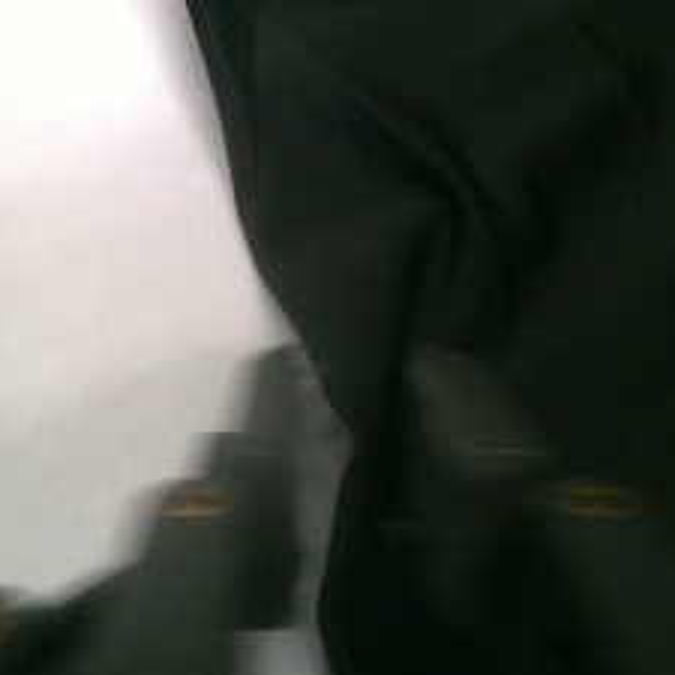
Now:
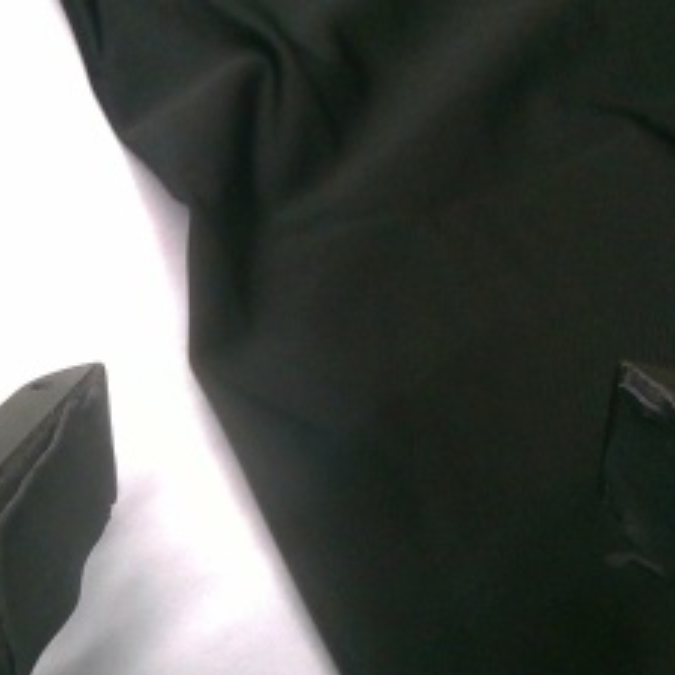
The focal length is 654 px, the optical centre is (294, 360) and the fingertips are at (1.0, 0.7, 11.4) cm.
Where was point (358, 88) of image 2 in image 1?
[544, 253]
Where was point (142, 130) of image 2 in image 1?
[291, 273]
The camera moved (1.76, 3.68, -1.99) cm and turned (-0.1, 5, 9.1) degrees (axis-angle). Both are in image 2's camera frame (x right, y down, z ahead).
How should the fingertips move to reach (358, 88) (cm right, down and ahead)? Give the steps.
In image 1: (544, 253)
Lens distortion: small
Corrected for the turn = (544, 253) rotated by (0.1, -5, -9.1) degrees = (461, 222)
Parallax in y = 222 - 88 = 134 px
Pixels from centre = 222 - 360 = -138 px
Depth = (focal length * move down - pixels from centre * move ahead) / parallax = (654 * 3.68 - (-138) * (-1.99)) / 134 = (2406.72 - 274.62) / 134 = 2132.1 / 134 = 15.9 cm
Right of the camera = (x - centre x) * depth / focal length = (358 - 294) * 15.9 / 654 = 1.6 cm
Down from the camera = (y - centre y) * depth / focal length = (88 - 360) * 15.9 / 654 = -6.6 cm
Offset = (right, down, depth) - fingertips = (1.6, -6.6, 15.9) - (1.0, 0.7, 11.4) = (0.6, -7.3, 4.5) cm
Would the fingertips close on that exact spot? no
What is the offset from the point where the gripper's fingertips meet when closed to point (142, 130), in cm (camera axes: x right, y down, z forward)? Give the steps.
In image 1: (291, 273)
Lens distortion: small
Corrected for the turn = (291, 273) rotated by (0.1, -5, -9.1) degrees = (220, 278)
Parallax in y = 278 - 130 = 148 px
Pixels from centre = 278 - 360 = -82 px
Depth = (focal length * move down - pixels from centre * move ahead) / parallax = (654 * 3.68 - (-82) * (-1.99)) / 148 = (2406.72 - 163.18) / 148 = 2243.54 / 148 = 15.2 cm
Right of the camera = (x - centre x) * depth / focal length = (142 - 294) * 15.2 / 654 = -3.5 cm
Down from the camera = (y - centre y) * depth / focal length = (130 - 360) * 15.2 / 654 = -5.3 cm
Offset = (right, down, depth) - fingertips = (-3.5, -5.3, 15.2) - (1.0, 0.7, 11.4) = (-4.5, -6.0, 3.8) cm
Would the fingertips close on that exact spot? no
